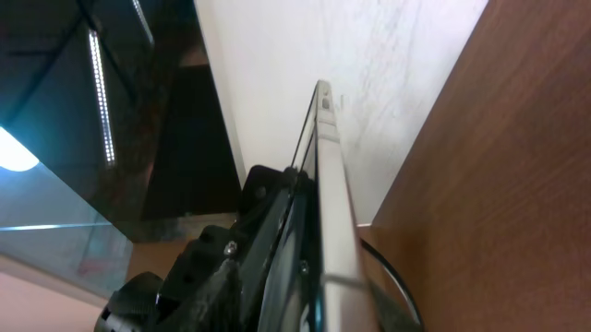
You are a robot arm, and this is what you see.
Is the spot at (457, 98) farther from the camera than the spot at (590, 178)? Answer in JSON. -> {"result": true}
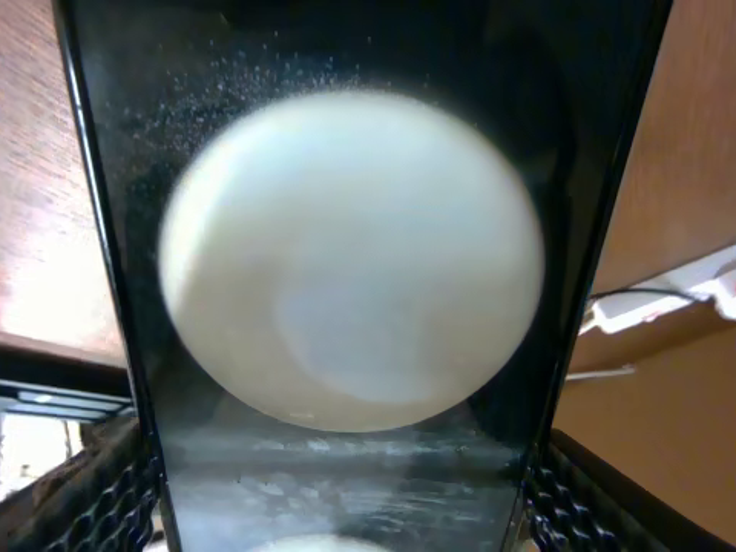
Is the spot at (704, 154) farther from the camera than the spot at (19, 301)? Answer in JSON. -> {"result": true}
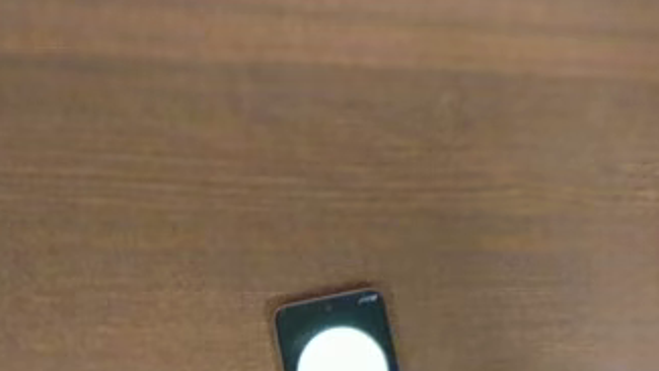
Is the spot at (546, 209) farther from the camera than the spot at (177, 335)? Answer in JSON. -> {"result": true}
